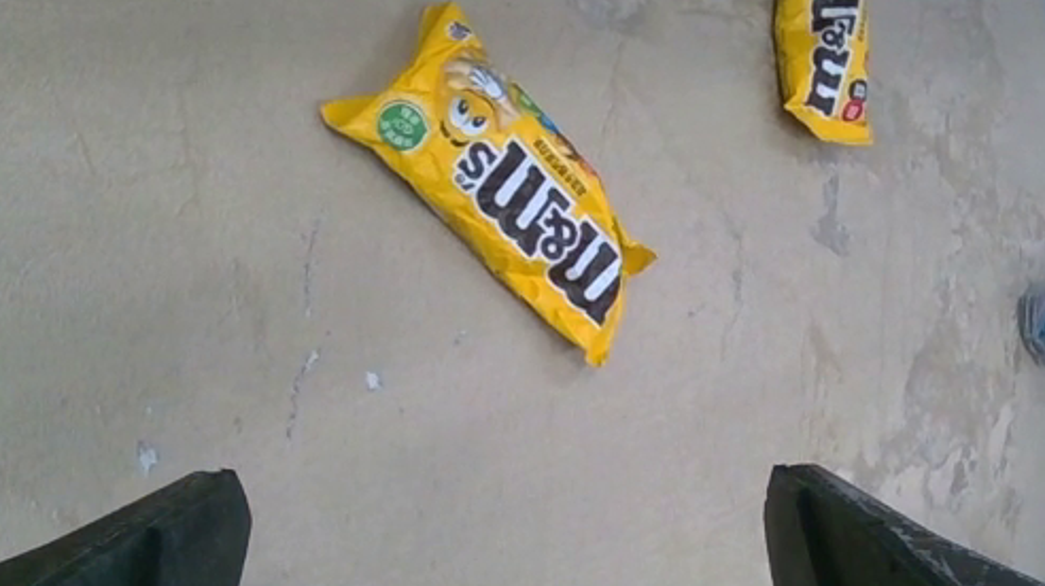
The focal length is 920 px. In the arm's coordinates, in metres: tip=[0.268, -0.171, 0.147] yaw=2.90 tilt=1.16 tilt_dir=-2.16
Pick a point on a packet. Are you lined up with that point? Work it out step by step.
Packet: pixel (451, 128)
Spot straight below the gripper: (218, 503)
Error right in the image ≈ 0.055 m
Error up in the image ≈ 0.119 m
Image right, in the arm's axes = (cos(yaw), sin(yaw)) = (cos(2.90), sin(2.90)) = (-0.971, 0.239)
Image up, in the arm's axes = (-sin(yaw), cos(yaw)) = (-0.239, -0.971)
Move = error right · image right + error up · image up = 0.055 · (-0.971, 0.239) + 0.119 · (-0.239, -0.971) = (-0.082, -0.102) m
Goal = tip + move = (0.268, -0.171) + (-0.082, -0.102) = (0.186, -0.273) m
Length of the move = √((-0.082)² + (-0.102)²) = 0.131 m
Lined up (within 0.02 m)? 0.131 ≥ 0.02, so no
